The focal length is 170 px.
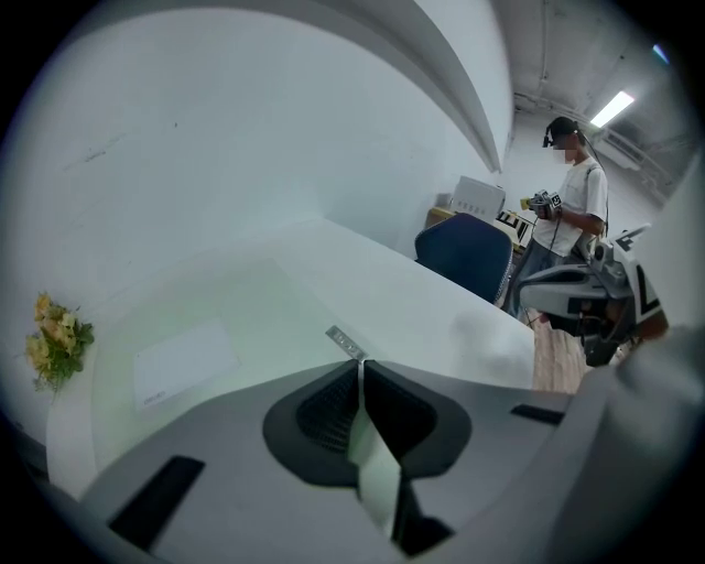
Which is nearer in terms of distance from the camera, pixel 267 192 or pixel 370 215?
pixel 267 192

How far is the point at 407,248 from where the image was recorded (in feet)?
3.467

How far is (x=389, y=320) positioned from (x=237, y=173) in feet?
1.368

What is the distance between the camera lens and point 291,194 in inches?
15.41

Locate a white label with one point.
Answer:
[184, 359]

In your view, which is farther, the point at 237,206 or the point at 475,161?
the point at 475,161

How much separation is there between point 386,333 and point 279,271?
0.198 meters

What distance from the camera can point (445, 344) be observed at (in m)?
0.192

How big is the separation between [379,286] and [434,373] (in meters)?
0.151

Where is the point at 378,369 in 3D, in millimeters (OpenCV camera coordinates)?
(14, 53, 93)

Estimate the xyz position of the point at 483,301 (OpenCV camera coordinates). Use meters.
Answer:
(0.237, 0.034, 0.262)

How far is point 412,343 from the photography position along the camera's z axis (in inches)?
7.52

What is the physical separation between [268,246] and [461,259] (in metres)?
0.671

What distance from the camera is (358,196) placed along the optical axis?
556 mm

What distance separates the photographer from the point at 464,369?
0.165 m

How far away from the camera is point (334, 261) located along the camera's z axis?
0.312 meters

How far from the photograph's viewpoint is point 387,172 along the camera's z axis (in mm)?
586

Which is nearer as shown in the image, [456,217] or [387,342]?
[387,342]
